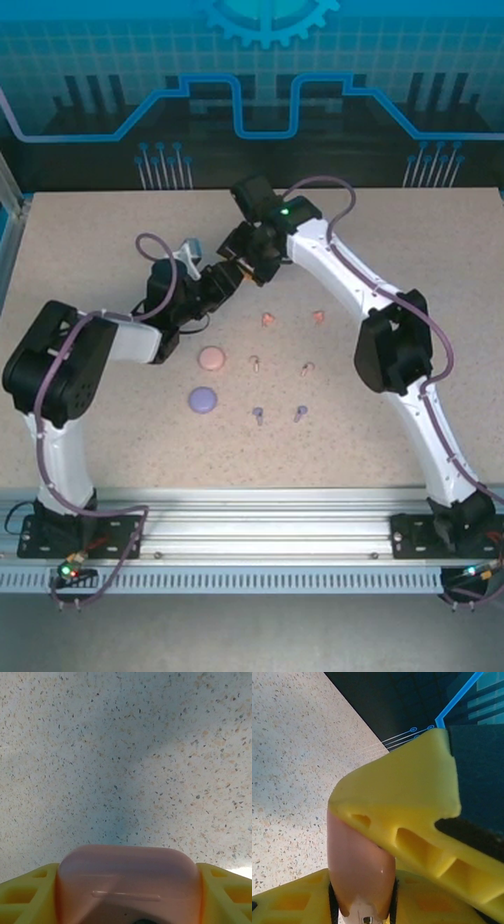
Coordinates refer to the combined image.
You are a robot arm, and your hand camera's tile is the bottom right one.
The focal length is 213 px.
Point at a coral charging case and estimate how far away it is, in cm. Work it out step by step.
Position in the image: (360, 863)
Edge pixels: (329, 871), (395, 869)
Size in the image = √((395 − 329)² + (871 − 869)²) = 66 px
True size ≈ 2.1 cm
Distance = focal length × true size / size in the image = 213 × 2.1 / 66 = 6.8 cm
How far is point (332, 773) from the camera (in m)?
0.297
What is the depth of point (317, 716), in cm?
29.8
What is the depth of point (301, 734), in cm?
25.6
